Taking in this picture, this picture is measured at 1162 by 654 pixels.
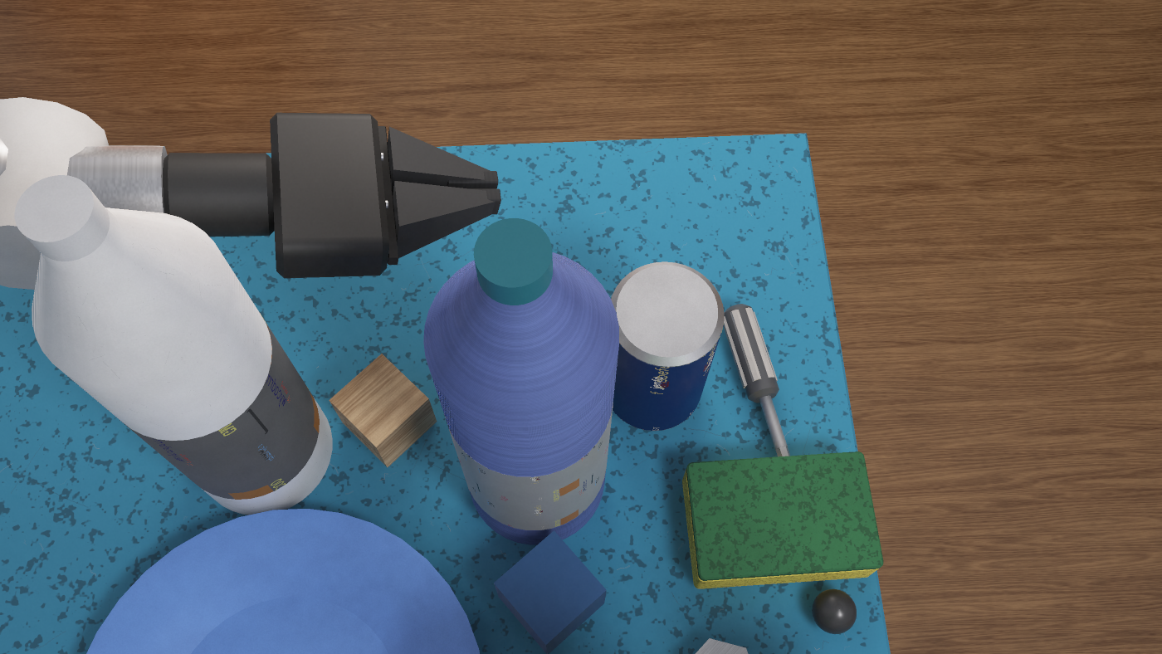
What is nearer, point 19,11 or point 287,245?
point 287,245

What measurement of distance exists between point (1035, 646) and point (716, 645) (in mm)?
999

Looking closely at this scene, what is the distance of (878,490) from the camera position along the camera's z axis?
5.005 ft

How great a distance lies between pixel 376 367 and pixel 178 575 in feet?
0.566

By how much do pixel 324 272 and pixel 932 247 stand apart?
128.3cm

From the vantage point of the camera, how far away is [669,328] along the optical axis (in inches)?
23.68

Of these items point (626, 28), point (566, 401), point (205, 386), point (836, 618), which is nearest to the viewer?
point (566, 401)

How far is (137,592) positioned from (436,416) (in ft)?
0.687

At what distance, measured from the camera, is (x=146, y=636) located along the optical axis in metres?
0.636

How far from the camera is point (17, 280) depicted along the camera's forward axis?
59.5cm

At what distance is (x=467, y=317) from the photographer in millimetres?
438

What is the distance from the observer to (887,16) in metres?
1.872

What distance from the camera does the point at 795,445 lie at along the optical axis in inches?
27.62

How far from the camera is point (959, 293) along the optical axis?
5.425 ft

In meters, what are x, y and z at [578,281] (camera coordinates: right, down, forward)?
(-0.001, -0.019, 0.455)

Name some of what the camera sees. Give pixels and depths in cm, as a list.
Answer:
- sponge [780, 519]: 64.7 cm
- bottle [172, 346]: 46.5 cm

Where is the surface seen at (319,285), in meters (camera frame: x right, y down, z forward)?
(-0.183, -0.029, 0.746)

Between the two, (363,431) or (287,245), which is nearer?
(287,245)
